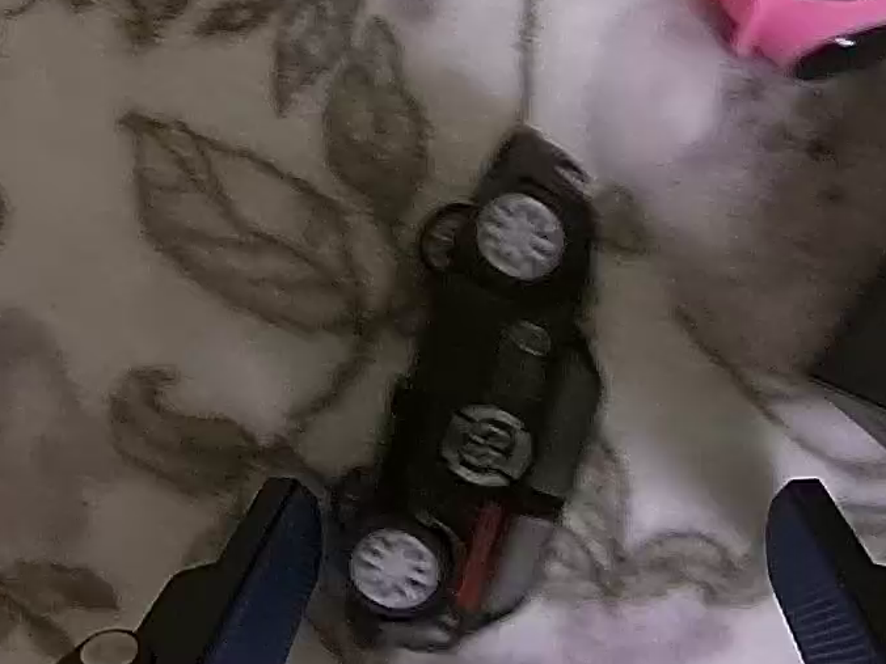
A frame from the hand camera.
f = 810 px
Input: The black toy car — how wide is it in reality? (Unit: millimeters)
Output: Something like 25 mm.
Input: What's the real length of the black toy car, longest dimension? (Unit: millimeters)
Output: 72 mm, roughly.
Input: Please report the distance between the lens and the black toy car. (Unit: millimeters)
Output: 98 mm from the camera.
